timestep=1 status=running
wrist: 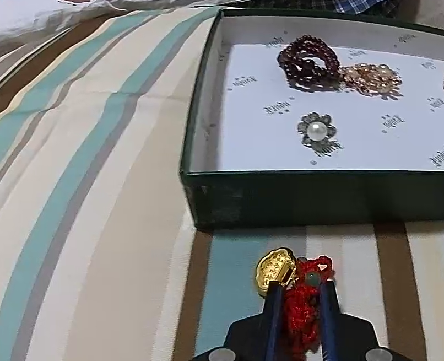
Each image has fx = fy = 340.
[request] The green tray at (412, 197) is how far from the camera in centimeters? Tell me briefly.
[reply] 13.2 cm, roughly.
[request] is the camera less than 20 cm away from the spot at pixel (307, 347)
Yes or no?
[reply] Yes
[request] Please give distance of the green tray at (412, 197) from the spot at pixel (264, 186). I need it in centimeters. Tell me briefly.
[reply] Just about 6.7 cm.
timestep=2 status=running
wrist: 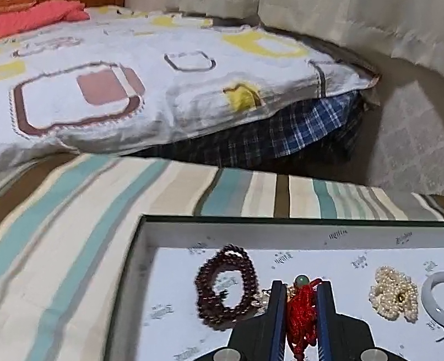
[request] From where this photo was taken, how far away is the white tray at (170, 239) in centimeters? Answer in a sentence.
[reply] I'd estimate 29.6 cm.
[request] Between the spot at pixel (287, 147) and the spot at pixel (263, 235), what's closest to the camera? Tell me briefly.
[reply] Looks like the spot at pixel (263, 235).
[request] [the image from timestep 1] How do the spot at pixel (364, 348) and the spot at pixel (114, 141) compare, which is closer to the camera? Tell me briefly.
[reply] The spot at pixel (364, 348).
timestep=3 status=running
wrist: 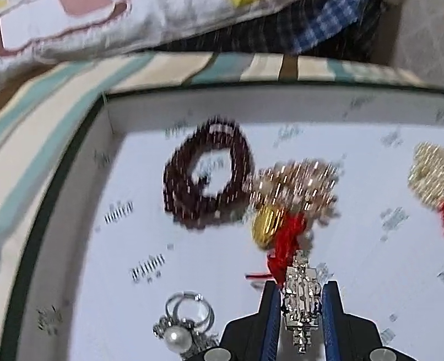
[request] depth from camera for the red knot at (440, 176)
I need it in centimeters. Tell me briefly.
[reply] Depth: 16.6 cm.
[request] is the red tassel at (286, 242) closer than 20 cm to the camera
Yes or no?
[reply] Yes
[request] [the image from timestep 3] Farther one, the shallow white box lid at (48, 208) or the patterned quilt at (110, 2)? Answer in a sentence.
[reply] The patterned quilt is deeper.
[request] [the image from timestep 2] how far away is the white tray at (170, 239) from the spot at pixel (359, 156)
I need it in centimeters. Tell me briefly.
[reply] 90.1 cm or so.
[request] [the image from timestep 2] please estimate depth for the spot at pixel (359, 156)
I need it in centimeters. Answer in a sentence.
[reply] Its depth is about 104.0 cm.
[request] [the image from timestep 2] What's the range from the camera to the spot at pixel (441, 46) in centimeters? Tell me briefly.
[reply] Close to 65.2 cm.
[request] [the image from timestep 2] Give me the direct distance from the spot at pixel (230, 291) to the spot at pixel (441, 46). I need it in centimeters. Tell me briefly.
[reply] About 76.9 cm.
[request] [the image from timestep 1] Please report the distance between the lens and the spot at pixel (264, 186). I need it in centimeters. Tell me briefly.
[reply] Approximately 13.0 cm.
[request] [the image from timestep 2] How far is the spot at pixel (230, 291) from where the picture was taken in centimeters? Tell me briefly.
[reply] 25.9 cm, roughly.
